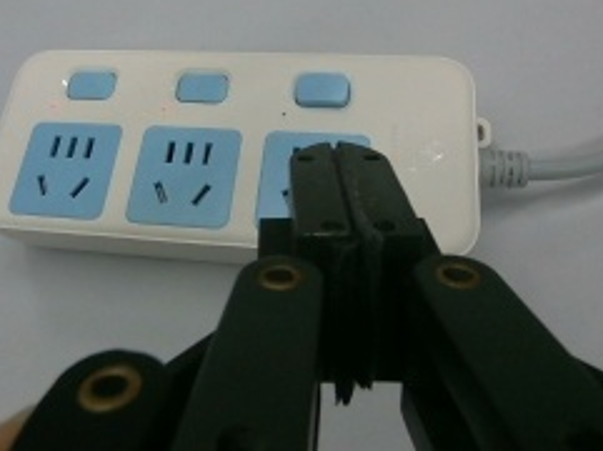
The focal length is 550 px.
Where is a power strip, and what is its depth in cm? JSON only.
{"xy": [228, 151], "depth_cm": 17.8}
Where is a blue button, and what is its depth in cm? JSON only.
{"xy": [93, 83], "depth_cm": 19.6}
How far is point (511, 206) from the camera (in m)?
0.191
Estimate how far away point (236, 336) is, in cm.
6.1
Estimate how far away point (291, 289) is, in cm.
7.0
